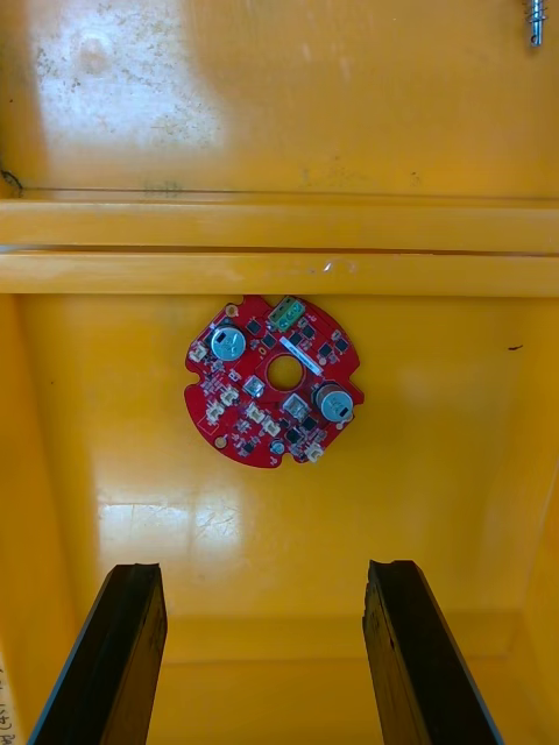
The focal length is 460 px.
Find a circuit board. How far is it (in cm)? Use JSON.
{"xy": [233, 399], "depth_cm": 23.7}
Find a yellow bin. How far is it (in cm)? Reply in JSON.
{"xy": [418, 182], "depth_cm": 21.7}
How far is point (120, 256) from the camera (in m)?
0.164
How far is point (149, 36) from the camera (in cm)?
19.6
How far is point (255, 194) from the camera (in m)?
0.217
